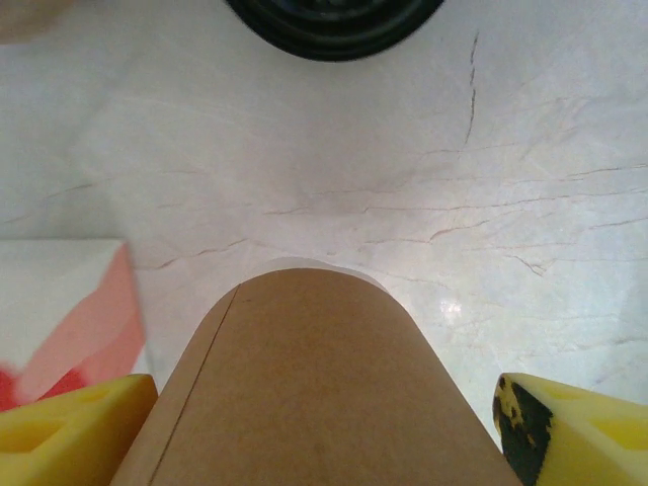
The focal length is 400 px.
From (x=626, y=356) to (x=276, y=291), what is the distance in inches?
8.34

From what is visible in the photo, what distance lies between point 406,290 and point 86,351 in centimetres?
15.0

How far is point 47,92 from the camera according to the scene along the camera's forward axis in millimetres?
183

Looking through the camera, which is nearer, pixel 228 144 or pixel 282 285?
pixel 282 285

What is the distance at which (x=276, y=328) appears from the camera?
76 mm

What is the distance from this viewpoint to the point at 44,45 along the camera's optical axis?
6.94 inches

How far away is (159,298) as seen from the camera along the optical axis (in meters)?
0.214

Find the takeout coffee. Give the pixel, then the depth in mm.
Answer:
[314, 385], 62 mm

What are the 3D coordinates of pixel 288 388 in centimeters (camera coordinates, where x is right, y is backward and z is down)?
(-0.5, -6.1, 2.2)

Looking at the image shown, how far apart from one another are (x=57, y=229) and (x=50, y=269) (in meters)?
0.044

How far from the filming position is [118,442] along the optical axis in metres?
0.077

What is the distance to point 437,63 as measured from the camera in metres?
0.169

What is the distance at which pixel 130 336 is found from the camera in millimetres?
207

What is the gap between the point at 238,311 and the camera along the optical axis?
85mm

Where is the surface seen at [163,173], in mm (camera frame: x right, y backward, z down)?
(-75, -192, -34)

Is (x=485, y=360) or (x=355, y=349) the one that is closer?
(x=355, y=349)

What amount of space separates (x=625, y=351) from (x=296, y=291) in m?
0.207

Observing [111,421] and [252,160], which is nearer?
[111,421]
